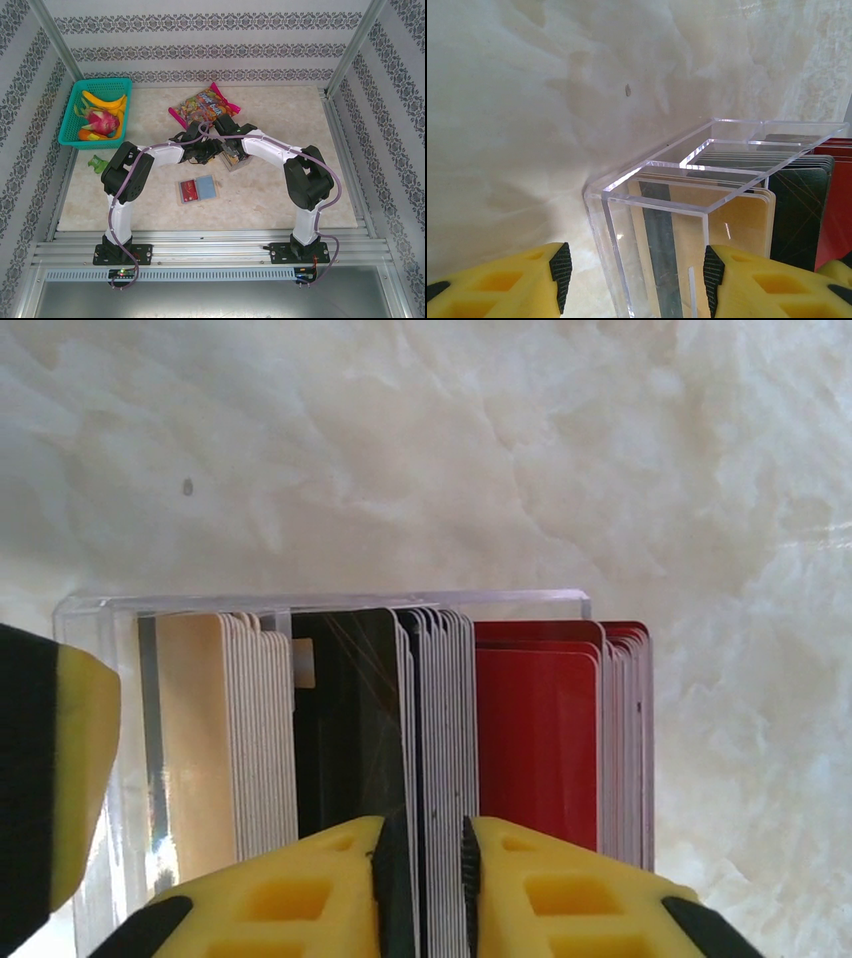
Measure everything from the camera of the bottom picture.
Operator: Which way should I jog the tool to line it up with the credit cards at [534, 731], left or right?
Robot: Right.
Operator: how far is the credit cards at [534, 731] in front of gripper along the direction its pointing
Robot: 0.6 inches.
